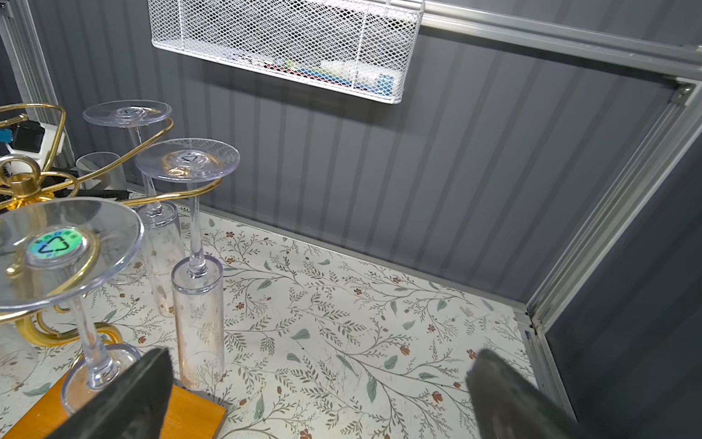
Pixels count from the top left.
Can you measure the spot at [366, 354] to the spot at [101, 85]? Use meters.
Approx. 0.769 meters
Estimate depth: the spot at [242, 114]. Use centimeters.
Approx. 59.8 centimeters
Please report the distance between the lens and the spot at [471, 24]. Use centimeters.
Approx. 44.2 centimeters
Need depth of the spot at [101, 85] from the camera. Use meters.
Approx. 0.619 meters
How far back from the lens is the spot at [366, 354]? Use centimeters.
Approx. 51.5 centimeters
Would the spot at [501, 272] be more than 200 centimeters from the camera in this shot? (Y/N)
N
